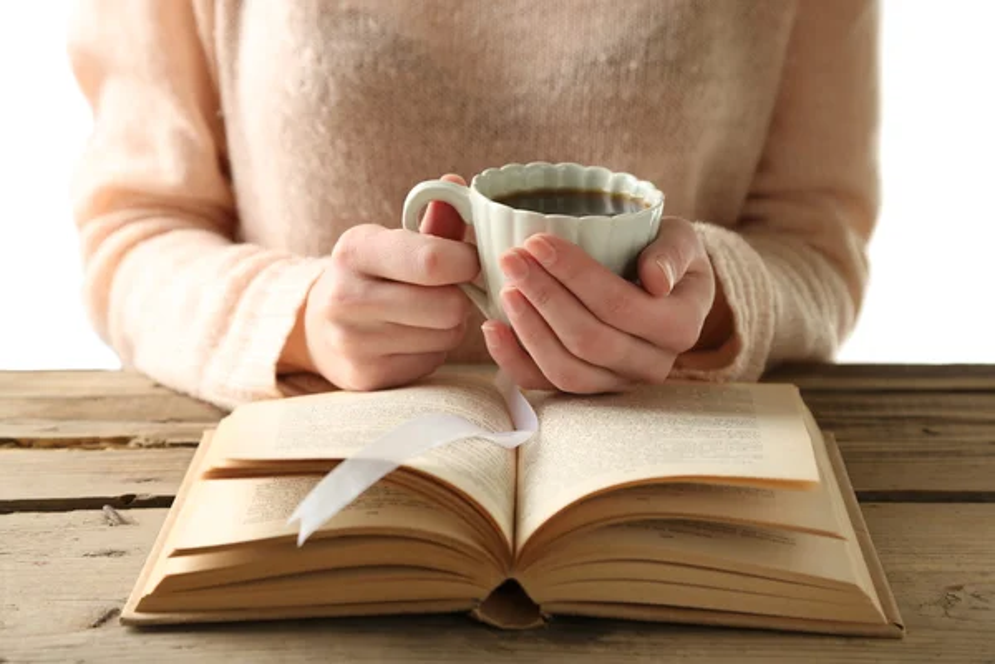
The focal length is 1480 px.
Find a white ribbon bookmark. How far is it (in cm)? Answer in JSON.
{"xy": [400, 452], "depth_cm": 58.4}
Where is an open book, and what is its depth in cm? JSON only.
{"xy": [526, 513], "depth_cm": 58.0}
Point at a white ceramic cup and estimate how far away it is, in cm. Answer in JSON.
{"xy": [523, 224], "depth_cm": 60.3}
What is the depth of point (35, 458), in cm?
69.9
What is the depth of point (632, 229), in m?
0.612
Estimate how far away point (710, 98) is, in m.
0.816
